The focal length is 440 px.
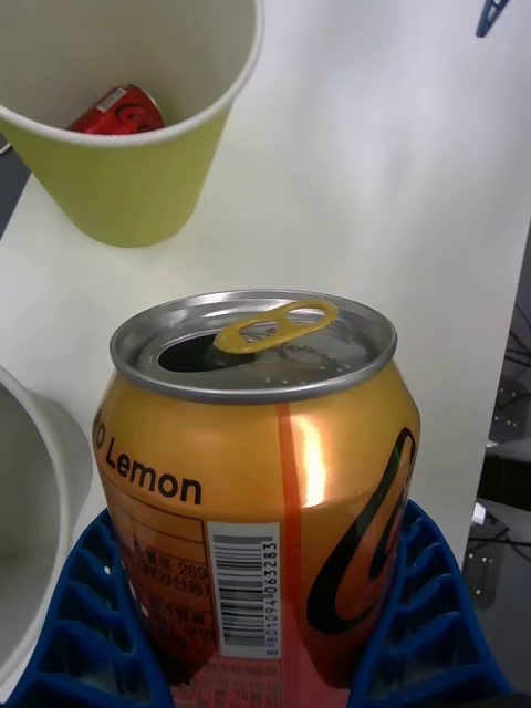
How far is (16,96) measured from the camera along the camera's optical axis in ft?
1.206

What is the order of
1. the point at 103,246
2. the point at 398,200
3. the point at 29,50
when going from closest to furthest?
the point at 29,50 < the point at 103,246 < the point at 398,200

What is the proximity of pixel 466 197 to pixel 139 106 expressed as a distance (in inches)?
17.07

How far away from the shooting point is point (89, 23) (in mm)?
377

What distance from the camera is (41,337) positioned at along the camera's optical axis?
44.7 centimetres

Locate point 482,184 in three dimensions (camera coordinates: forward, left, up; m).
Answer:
(0.602, -0.306, 0.241)

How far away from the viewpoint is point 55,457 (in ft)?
0.714

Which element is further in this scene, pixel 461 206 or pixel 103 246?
pixel 461 206

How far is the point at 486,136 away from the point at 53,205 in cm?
58.4

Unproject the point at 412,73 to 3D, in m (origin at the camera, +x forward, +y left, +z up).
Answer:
(0.601, -0.207, 0.394)

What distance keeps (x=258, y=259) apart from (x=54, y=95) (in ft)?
0.839

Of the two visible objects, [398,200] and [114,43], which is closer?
[114,43]

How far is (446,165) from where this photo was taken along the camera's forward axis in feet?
1.943

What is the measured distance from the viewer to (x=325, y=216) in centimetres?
54.0

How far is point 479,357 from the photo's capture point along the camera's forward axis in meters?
0.560

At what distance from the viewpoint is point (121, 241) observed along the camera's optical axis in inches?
17.95

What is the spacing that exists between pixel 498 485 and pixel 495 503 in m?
0.043

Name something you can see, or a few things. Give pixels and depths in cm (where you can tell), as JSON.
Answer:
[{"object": "green bin", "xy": [126, 134]}, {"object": "red can", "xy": [121, 112], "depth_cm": 42.1}]
